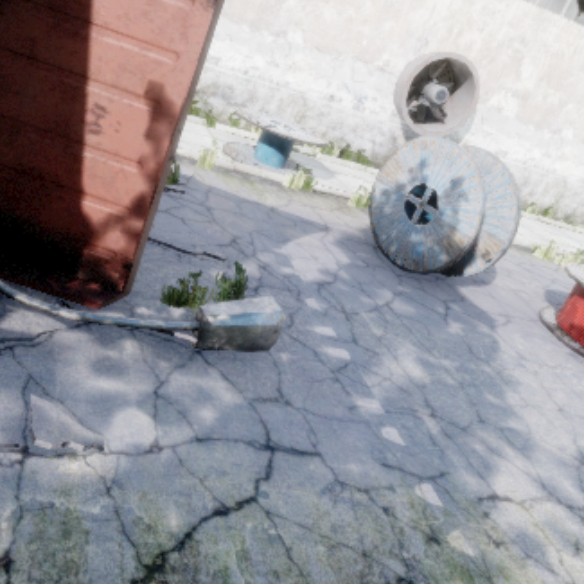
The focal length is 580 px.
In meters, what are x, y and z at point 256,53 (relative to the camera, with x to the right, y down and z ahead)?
(-0.89, -5.87, 13.28)

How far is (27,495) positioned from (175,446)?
104 cm

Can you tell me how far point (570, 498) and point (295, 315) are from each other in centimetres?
290

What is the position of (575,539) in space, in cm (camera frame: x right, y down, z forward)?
(213, 183, 512)

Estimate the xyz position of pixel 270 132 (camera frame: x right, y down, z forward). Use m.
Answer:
(-0.45, -3.15, 10.85)

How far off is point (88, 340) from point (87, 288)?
60cm

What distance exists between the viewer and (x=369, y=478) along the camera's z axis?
470cm

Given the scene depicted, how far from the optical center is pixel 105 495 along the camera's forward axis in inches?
141

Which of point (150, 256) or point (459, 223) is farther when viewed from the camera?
point (459, 223)

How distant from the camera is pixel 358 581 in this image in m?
3.87

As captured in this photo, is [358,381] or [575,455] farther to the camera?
[575,455]

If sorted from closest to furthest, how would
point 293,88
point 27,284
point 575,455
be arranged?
point 27,284 → point 575,455 → point 293,88

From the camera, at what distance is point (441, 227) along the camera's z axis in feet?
28.3

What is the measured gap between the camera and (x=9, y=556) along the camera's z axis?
119 inches

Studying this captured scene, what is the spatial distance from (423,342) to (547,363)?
198 cm

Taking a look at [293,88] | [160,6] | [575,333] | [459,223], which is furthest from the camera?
[293,88]

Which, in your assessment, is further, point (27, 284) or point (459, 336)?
point (459, 336)

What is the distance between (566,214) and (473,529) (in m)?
16.6

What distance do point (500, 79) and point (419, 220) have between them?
883cm

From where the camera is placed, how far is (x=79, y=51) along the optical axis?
425 centimetres

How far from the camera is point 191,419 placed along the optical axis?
174 inches

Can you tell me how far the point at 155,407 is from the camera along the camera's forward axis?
4374 millimetres

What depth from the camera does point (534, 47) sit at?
15537 mm
